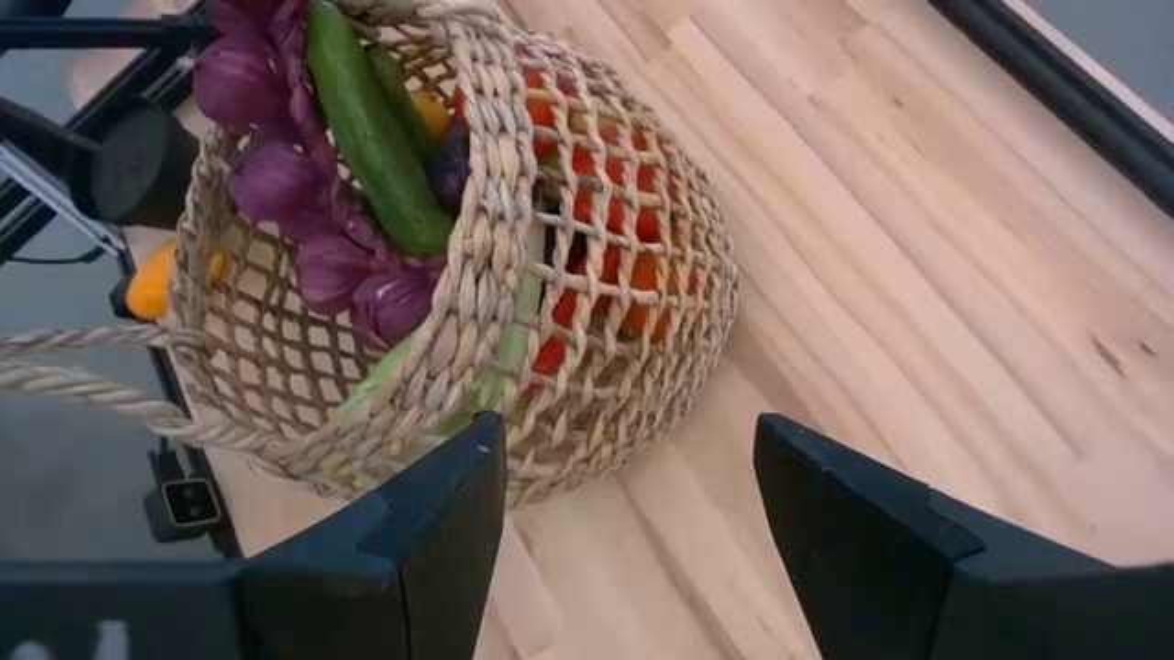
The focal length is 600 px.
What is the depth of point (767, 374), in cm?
42.7
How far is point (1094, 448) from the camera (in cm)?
36.4
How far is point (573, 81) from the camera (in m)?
0.313
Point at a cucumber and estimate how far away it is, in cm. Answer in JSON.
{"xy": [373, 125], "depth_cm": 34.2}
